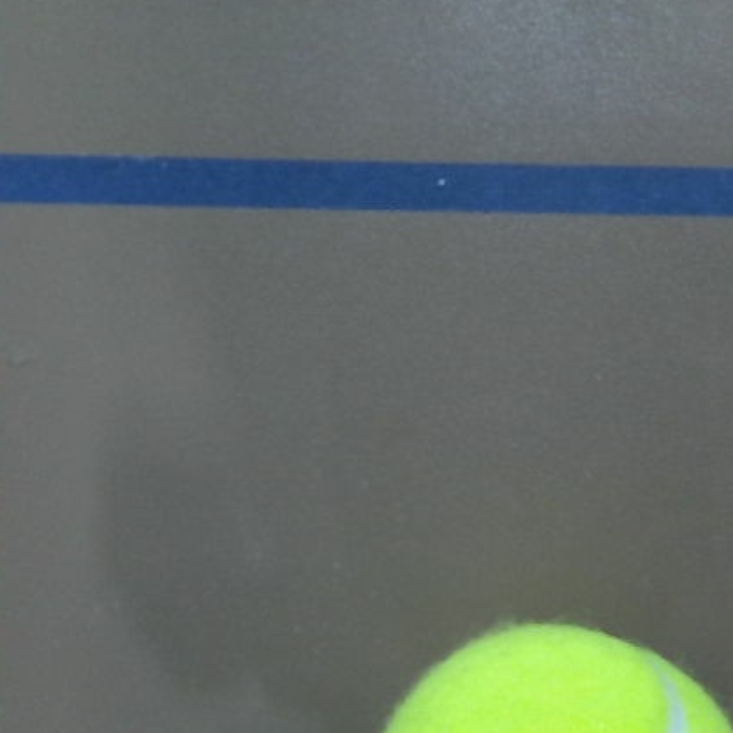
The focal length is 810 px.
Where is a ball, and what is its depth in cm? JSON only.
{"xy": [541, 712], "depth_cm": 12.2}
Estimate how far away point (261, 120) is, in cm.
17.2
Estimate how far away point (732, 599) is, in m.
0.174
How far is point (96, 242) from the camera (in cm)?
17.3
